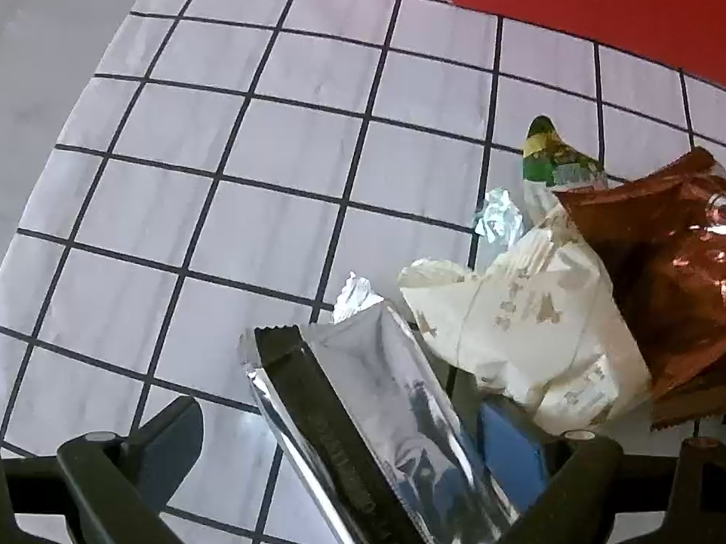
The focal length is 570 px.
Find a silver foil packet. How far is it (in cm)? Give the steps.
Position in the image: (353, 400)
Edges: (305, 483), (450, 400)
Apparent size = √((450 − 305)² + (483 − 400)²) = 167 px
Real size ≈ 4.2 cm
Distance from the camera = focal length × real size ÷ apparent size = 570 × 4.2 ÷ 167 = 14.3 cm
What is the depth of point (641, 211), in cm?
15.1
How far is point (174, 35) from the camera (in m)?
0.227
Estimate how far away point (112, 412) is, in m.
0.169
